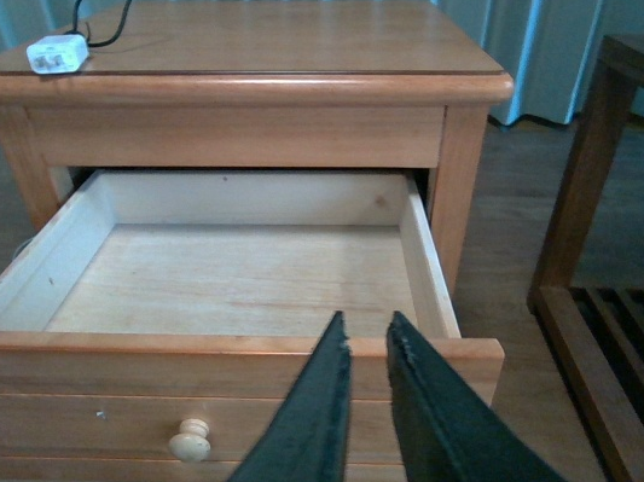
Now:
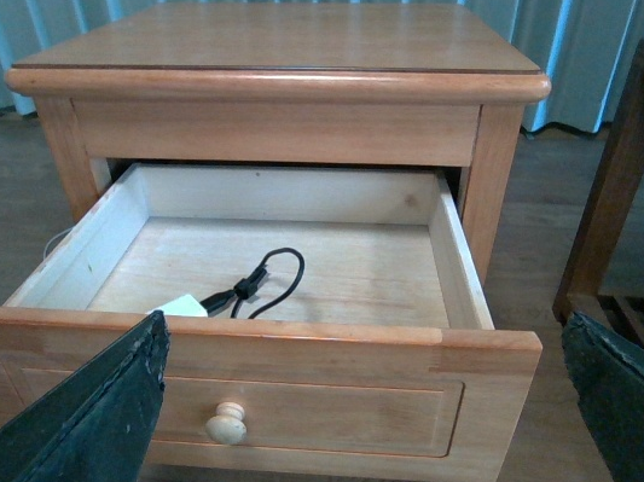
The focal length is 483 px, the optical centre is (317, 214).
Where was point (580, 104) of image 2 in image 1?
[551, 96]
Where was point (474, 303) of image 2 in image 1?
[440, 308]
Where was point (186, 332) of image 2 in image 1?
[144, 352]
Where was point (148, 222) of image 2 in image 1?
[113, 230]
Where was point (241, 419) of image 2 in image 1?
[204, 436]
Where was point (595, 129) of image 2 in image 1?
[566, 121]
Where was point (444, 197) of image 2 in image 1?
[412, 198]
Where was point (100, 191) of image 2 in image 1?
[61, 200]
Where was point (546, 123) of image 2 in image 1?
[520, 116]
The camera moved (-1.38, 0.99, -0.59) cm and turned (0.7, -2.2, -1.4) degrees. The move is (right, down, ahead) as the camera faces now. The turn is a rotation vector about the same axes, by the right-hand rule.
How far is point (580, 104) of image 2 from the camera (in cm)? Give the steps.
In image 1: (551, 96)
Lens distortion: small
Without the rotation = (551, 96) rotated by (-0.7, 2.2, 1.4) degrees = (576, 106)
Disparity in x = 576 - 580 = -4 px, too small to triangulate
Depth by eye ≈ 143.5 cm
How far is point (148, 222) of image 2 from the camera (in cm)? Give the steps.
In image 1: (113, 230)
Lens distortion: small
Without the rotation = (113, 230) rotated by (-0.7, 2.2, 1.4) degrees = (134, 231)
Disparity in x = 134 - 148 = -14 px
Pixels from centre = 134 - 317 = -183 px
Depth = (focal length × move right - pixels from centre × move ahead) / disparity = (483 × (-1.38) - (-183) × (-0.59)) / (-14) = (-666.54 - 107.97) / (-14) = -774.51 / (-14) = 55.3 cm
